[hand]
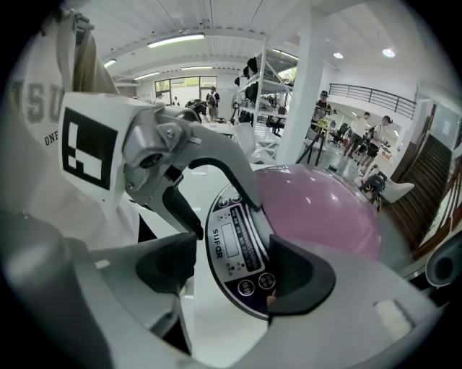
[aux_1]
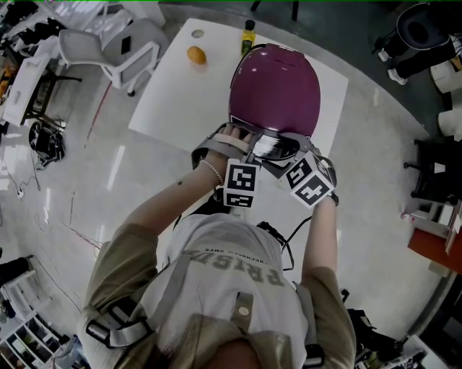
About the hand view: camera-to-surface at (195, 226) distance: 14.1 cm.
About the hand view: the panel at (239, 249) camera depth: 10.2 cm.
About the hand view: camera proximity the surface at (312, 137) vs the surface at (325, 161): The surface at (312, 137).
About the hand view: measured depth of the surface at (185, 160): 10.3 cm.
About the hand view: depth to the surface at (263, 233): 10.9 cm.
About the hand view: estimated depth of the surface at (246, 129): 115.9 cm.
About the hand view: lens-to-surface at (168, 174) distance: 11.1 cm.
